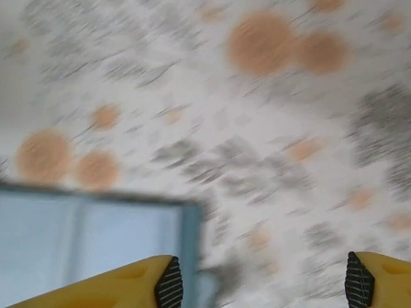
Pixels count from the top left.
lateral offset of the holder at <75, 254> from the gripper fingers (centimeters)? Left: 12.0 cm
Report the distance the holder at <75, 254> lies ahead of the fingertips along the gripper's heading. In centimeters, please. Roughly 10.7 cm
